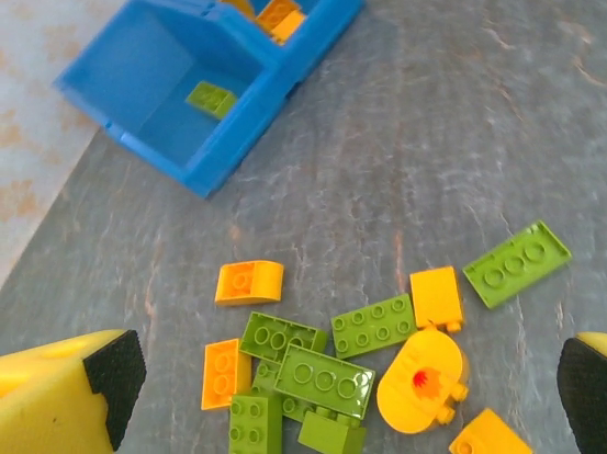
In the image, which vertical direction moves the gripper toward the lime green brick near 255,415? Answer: down
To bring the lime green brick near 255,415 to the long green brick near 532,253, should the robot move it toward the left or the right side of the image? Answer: right
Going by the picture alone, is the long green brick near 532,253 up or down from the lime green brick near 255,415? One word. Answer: up
